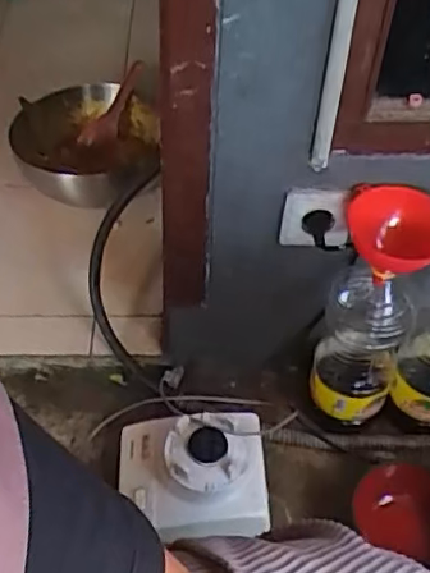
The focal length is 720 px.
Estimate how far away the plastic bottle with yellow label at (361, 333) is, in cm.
86.3
